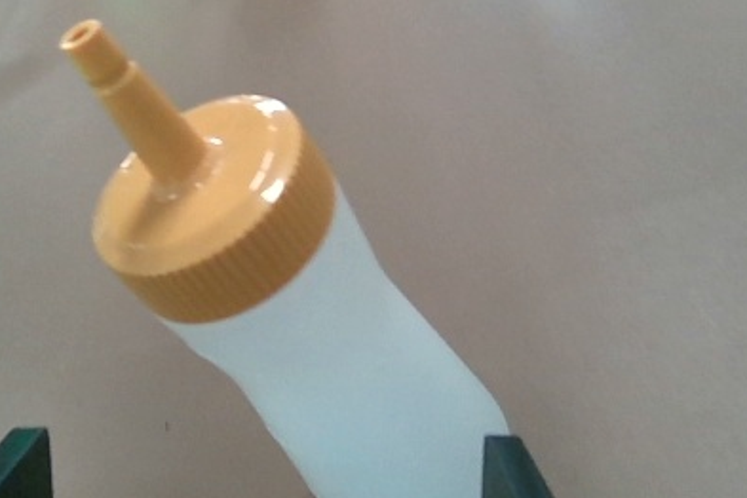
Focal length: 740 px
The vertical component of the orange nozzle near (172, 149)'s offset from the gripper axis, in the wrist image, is 6.8 centimeters up.
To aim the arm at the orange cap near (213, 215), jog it 1.0 centimeters left and 5.5 centimeters up.
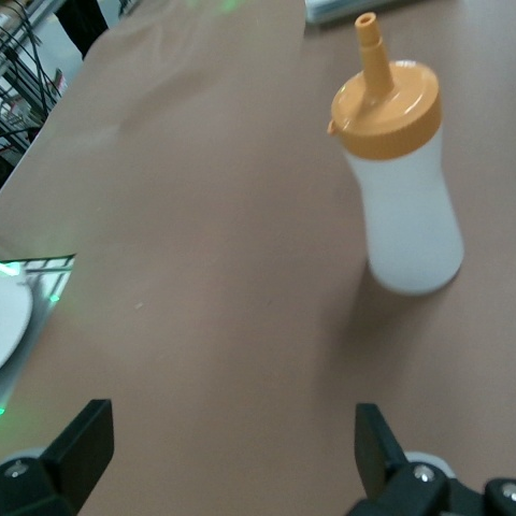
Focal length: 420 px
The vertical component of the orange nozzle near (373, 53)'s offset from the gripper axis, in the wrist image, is 15.0 centimeters up.
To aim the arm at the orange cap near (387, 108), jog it 7.0 centimeters right and 12.8 centimeters up.
